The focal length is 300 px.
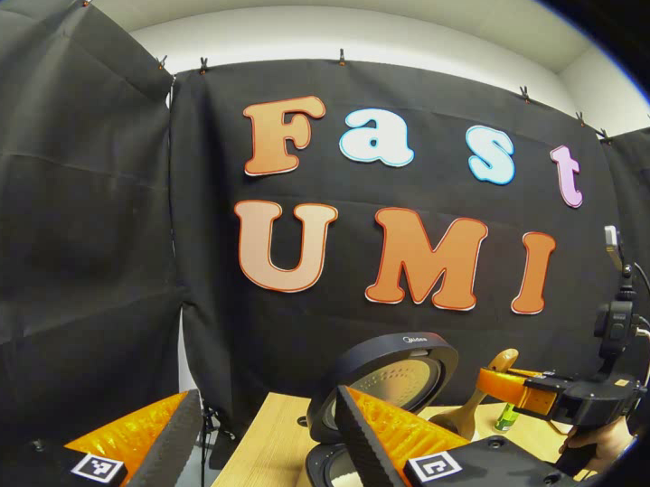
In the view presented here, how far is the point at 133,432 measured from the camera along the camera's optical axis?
7.4cm

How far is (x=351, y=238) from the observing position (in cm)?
88.1

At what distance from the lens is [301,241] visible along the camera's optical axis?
90.2cm

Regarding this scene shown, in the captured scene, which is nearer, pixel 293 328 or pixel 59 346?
pixel 59 346

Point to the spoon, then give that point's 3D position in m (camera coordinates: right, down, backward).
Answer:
(479, 397), at (0.205, 0.201, -0.273)

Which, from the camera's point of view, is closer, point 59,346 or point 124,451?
point 124,451

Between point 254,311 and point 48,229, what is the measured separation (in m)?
0.706

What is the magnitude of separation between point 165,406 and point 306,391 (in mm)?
954

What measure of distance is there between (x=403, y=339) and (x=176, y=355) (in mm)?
903

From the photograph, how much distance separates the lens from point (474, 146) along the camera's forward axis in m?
0.862

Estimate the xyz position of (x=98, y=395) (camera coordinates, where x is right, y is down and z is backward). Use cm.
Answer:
(-54.4, 42.8, -45.4)

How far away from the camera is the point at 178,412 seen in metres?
0.100

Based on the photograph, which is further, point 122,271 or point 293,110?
point 293,110

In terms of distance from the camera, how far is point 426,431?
9.1 centimetres

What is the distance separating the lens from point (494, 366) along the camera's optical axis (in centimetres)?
27.4

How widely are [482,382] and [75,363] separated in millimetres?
755

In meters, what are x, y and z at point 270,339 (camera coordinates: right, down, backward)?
(-0.177, 0.372, -0.923)

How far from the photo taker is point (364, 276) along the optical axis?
0.876 metres
